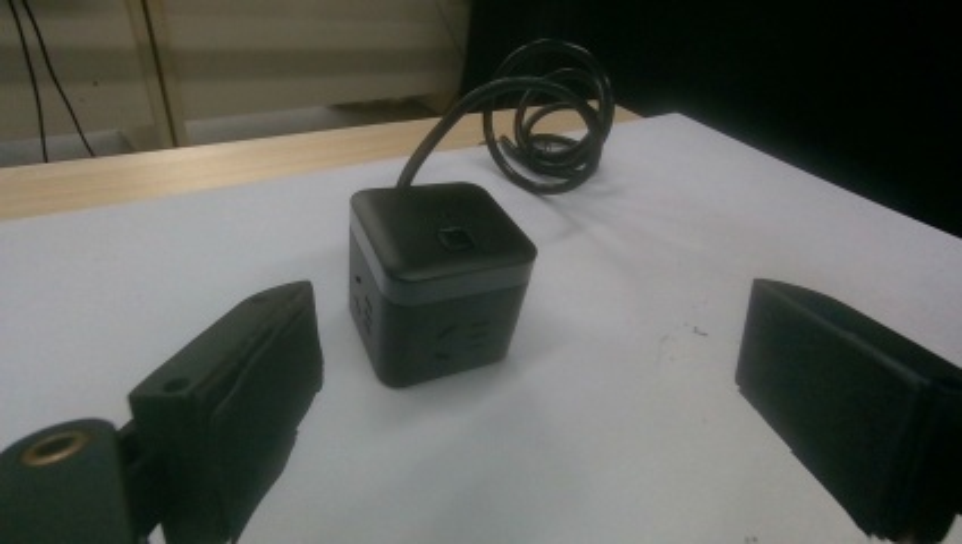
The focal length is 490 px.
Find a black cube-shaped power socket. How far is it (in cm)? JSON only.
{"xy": [441, 277], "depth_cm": 16.6}
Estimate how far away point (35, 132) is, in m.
1.064
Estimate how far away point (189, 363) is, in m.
0.065
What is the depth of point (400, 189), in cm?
20.2
